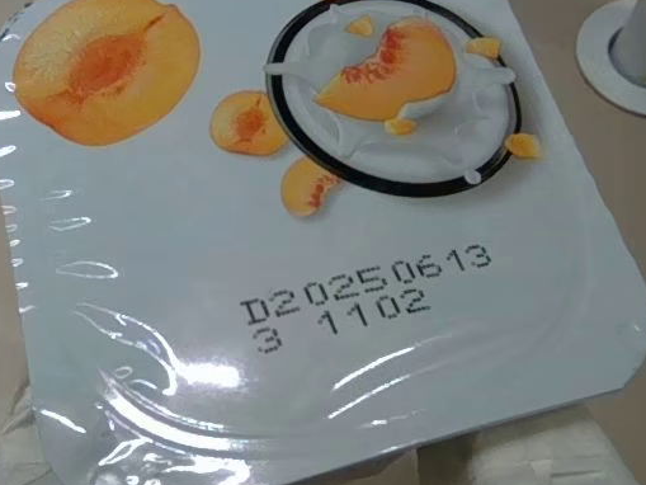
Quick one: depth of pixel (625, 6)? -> 13.5 inches
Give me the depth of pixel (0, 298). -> 11.0 inches
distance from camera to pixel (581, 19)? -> 13.8 inches
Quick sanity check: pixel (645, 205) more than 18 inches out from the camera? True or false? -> false
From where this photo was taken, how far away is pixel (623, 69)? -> 12.9 inches
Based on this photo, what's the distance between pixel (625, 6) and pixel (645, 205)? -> 3.4 inches
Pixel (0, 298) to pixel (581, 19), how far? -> 9.9 inches
